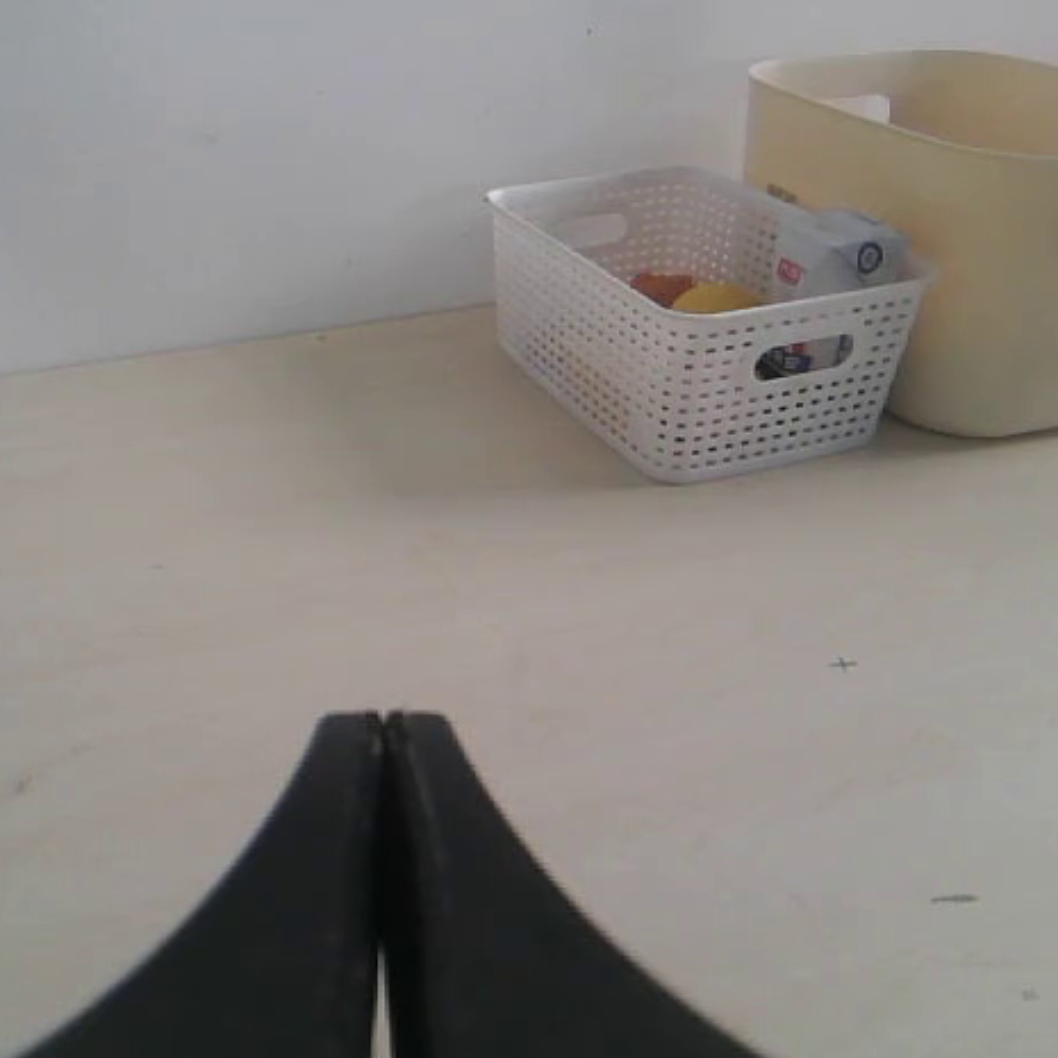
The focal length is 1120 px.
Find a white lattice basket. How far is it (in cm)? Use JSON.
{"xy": [701, 321], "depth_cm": 48.7}
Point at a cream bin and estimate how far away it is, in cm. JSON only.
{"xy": [963, 226], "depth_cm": 52.1}
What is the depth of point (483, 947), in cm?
7.4
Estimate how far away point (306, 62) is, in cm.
63.0
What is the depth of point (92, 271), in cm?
65.2
